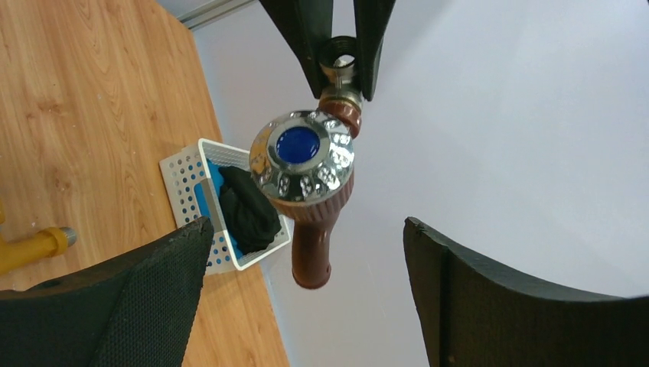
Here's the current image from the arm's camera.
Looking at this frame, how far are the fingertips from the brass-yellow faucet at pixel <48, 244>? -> Distance is 28 centimeters.
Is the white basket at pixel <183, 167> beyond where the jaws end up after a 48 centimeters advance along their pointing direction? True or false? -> False
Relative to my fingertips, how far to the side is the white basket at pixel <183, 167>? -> About 21 centimeters to the left.
